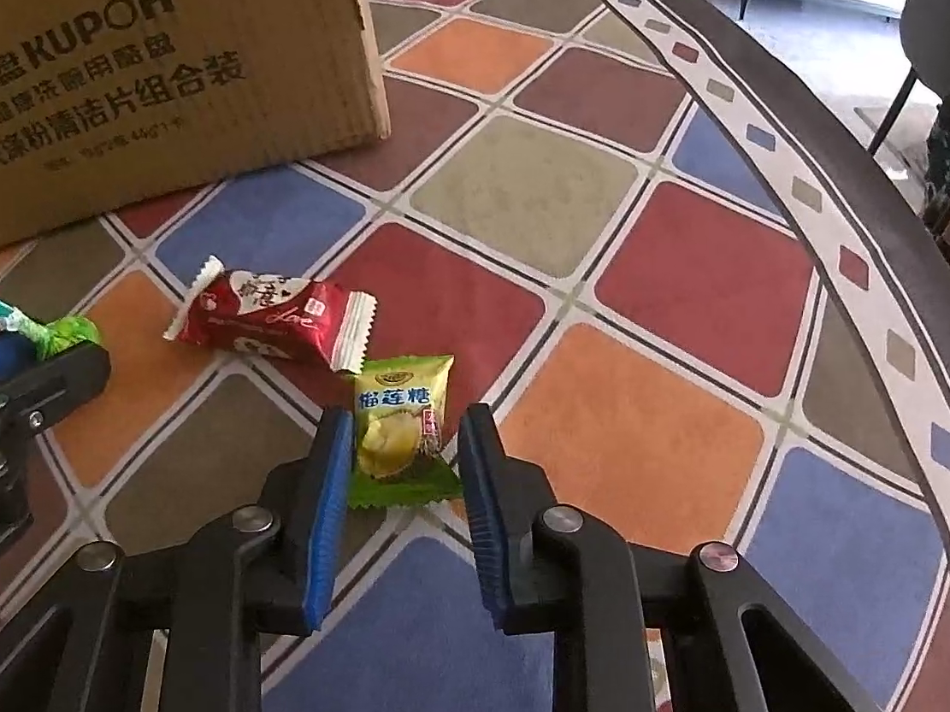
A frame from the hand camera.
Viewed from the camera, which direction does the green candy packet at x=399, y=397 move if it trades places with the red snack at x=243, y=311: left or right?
left

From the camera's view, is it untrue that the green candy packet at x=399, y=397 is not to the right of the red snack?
yes

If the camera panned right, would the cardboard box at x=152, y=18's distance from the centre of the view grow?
yes

